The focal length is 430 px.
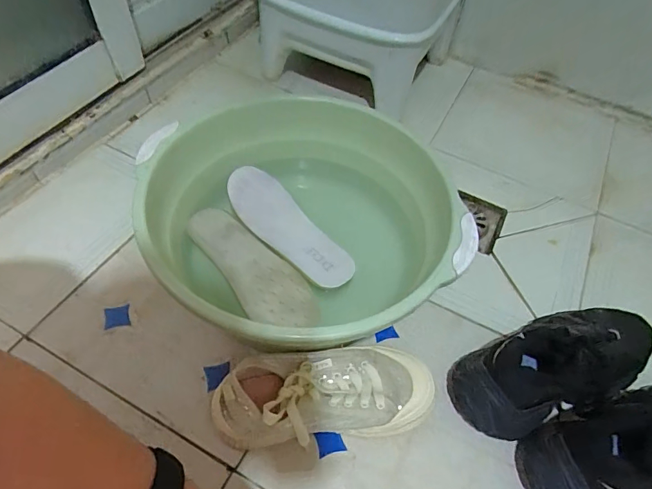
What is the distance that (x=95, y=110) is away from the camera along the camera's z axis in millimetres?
718

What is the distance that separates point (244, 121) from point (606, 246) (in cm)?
58.1

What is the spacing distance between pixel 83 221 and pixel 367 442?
0.498 m

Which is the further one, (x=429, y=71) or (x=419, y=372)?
(x=429, y=71)

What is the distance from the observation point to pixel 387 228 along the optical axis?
650 millimetres

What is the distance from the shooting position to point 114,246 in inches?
23.82

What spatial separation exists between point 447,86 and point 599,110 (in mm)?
315

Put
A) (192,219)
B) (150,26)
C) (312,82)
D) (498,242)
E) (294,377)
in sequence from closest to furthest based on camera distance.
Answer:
1. (294,377)
2. (192,219)
3. (498,242)
4. (312,82)
5. (150,26)

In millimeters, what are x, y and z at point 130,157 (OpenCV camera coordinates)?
(-321, -142, 713)

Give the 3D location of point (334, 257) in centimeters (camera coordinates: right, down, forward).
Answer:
(1.0, 1.6, 53.9)

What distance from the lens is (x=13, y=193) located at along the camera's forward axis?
2.055 ft

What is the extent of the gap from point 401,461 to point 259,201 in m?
0.365

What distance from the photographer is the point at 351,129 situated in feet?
2.025

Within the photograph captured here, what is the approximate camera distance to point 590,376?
17.62 inches

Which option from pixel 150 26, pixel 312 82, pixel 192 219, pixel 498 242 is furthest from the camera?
pixel 150 26

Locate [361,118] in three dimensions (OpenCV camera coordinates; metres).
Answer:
(0.049, -0.176, 0.607)

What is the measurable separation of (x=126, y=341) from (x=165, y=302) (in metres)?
0.065

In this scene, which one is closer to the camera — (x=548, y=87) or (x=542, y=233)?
(x=542, y=233)

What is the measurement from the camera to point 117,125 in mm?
738

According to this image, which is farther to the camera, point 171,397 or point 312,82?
point 312,82

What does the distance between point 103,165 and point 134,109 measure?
0.443 ft

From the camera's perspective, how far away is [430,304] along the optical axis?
0.580m

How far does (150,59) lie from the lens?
0.801 metres
